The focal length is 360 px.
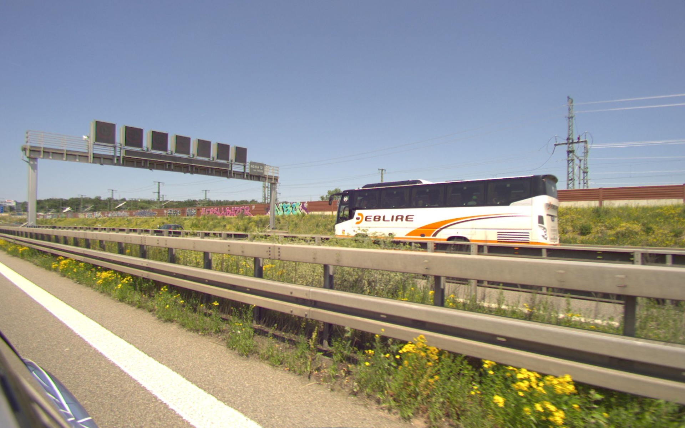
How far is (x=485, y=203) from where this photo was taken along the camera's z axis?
14.1 m

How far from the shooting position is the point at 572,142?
3904 cm

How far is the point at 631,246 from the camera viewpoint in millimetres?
4263

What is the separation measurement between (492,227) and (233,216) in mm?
58420

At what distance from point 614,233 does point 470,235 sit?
4.59 metres

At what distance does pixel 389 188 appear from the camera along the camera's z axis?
17202mm

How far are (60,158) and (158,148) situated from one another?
6444 millimetres

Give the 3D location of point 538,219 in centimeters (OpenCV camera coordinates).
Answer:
(721, 23, 1275)

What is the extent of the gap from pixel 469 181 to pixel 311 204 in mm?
38173

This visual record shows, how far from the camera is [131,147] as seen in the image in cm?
2729

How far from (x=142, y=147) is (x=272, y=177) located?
13165 mm

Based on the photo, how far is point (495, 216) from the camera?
13768 mm

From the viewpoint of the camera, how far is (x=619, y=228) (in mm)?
11518

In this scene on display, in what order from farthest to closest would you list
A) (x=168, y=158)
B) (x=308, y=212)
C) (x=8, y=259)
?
1. (x=308, y=212)
2. (x=168, y=158)
3. (x=8, y=259)

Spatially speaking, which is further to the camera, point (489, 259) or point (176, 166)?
point (176, 166)

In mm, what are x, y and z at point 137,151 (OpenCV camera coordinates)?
(-15594, -4682, 27780)

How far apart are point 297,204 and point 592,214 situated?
44546 mm

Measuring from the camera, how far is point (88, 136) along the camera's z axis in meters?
26.5

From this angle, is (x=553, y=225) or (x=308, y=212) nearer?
(x=553, y=225)

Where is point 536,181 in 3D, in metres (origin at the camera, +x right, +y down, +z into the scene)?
(7.26, -1.11, 12.99)

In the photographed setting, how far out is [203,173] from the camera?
32471mm

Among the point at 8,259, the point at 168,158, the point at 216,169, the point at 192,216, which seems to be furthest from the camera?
the point at 192,216

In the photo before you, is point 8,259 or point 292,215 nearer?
point 8,259
